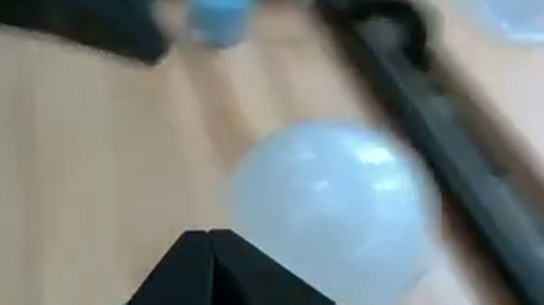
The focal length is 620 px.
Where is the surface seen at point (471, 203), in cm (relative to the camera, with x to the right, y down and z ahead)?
(11.2, 2.9, 37.9)

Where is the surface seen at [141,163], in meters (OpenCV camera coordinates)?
(-0.078, 0.007, 0.362)

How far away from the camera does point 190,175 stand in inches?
14.34

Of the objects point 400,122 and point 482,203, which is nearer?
point 482,203

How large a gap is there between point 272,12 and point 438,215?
229mm

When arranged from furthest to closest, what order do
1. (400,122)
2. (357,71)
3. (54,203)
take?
(357,71), (400,122), (54,203)

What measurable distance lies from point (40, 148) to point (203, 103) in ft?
0.379

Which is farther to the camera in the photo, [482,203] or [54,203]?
[482,203]

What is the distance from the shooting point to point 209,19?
0.458 metres

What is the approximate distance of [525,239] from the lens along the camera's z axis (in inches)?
14.28

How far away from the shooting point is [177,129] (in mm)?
391

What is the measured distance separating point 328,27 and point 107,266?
30.4cm

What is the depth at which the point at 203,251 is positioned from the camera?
95mm

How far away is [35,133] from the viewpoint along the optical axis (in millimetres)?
359

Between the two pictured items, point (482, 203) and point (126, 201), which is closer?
point (126, 201)

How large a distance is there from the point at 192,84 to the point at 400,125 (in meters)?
0.145

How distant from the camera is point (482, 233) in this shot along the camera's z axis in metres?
0.369

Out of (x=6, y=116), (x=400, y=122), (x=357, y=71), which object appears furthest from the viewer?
(x=357, y=71)

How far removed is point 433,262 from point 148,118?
0.188 m

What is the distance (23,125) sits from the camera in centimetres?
36.2

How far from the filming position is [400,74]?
459 mm

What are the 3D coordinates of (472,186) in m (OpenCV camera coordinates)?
(0.114, 0.020, 0.384)

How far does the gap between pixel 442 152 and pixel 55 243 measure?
24.0 centimetres
